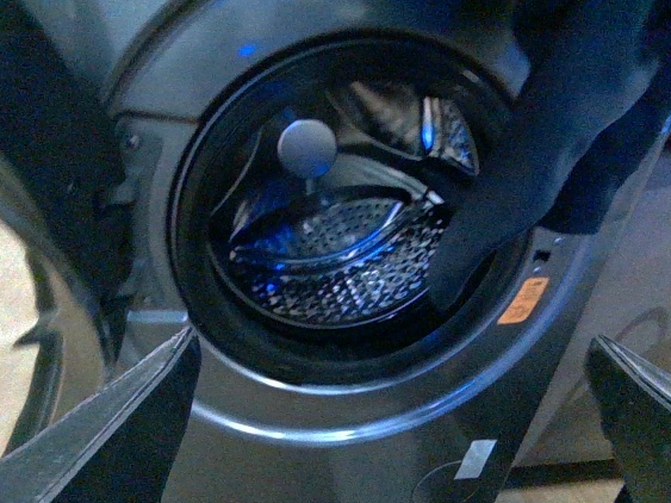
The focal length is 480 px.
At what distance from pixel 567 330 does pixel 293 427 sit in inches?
13.83

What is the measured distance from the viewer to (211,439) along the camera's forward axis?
0.538 metres

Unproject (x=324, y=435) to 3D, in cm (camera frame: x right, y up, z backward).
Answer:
(-1.3, -22.5, -57.5)

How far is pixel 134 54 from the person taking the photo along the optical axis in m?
0.337

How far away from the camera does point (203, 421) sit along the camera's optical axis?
1.717 feet

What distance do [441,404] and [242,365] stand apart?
10.14 inches

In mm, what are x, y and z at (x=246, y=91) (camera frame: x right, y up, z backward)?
(-70, 126, -376)

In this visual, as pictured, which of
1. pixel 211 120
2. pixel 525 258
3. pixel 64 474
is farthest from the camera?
pixel 525 258

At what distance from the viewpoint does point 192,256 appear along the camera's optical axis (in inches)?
17.32

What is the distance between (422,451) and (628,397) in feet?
1.955

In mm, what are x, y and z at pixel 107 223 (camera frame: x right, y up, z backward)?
(-168, 21, -352)

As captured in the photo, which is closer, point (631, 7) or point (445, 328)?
point (631, 7)

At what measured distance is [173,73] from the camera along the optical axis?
0.353m

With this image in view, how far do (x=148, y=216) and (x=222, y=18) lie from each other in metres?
0.169

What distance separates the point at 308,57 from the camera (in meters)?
0.371

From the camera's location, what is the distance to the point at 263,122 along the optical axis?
402 mm

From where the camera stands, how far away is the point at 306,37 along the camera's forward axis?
0.357 meters

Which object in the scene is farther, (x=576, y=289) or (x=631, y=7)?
(x=576, y=289)

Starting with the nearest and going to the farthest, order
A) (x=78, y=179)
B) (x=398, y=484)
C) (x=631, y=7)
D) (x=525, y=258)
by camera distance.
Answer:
(x=631, y=7), (x=78, y=179), (x=525, y=258), (x=398, y=484)

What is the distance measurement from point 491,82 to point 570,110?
21.0 centimetres

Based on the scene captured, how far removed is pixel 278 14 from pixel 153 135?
134mm

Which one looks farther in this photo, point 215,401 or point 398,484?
point 398,484

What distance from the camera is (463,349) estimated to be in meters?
0.563
